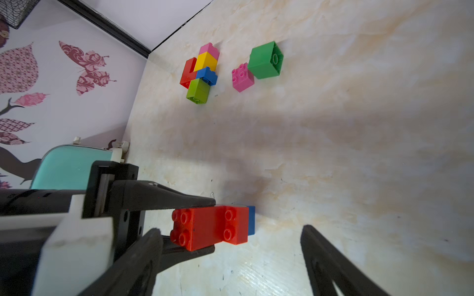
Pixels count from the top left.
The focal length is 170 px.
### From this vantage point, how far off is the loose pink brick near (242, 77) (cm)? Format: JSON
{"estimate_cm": 26.9}

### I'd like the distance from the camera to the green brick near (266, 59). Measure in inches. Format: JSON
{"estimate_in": 9.2}

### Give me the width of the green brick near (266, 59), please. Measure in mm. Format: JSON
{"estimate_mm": 56}

